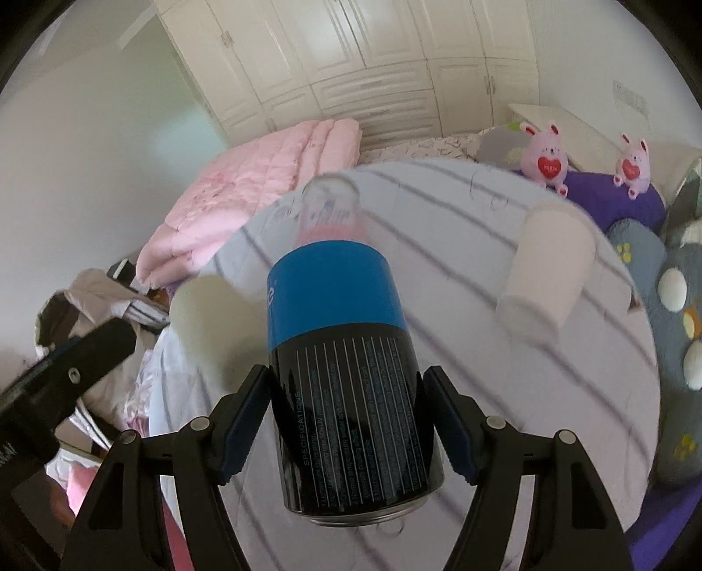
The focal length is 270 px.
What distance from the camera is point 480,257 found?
0.733 ft

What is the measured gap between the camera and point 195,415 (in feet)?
0.708

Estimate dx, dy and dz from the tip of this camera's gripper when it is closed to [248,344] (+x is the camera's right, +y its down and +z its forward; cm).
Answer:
(-7.1, -0.6, 5.6)

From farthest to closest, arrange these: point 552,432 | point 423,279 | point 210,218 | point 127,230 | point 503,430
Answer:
1. point 127,230
2. point 210,218
3. point 423,279
4. point 552,432
5. point 503,430

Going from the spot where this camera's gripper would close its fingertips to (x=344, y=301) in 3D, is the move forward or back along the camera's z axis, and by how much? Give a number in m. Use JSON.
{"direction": "back", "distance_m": 0.027}

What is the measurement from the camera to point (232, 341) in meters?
0.182

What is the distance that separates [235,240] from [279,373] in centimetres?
32.7

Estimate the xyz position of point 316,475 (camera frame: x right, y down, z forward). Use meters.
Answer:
(-0.009, 0.055, 0.073)

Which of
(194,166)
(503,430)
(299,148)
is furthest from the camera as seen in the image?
(194,166)

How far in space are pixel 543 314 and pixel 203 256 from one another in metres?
1.010

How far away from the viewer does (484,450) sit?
0.064 meters

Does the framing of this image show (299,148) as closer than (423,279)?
No

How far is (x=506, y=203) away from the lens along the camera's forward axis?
0.251 metres

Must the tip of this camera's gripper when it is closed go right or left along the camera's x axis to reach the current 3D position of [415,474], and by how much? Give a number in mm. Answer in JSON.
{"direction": "right", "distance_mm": 21}

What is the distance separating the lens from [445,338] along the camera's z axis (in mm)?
192

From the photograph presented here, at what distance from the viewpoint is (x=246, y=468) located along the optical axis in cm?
17.4

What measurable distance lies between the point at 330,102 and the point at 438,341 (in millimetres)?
1871

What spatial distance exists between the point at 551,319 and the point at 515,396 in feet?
0.189

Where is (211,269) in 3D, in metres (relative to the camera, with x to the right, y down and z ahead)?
(-0.191, -0.045, 0.349)

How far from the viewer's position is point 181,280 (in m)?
1.027

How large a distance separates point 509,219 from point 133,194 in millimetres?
2961

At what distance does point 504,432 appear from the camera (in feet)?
0.218

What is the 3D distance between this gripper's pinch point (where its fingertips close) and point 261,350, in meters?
0.089

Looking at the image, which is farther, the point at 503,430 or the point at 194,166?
the point at 194,166

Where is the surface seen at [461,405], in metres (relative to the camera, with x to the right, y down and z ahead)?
(0.039, 0.035, 0.080)

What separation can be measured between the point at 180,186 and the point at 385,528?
3.218m

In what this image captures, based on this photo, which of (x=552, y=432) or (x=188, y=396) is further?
(x=188, y=396)
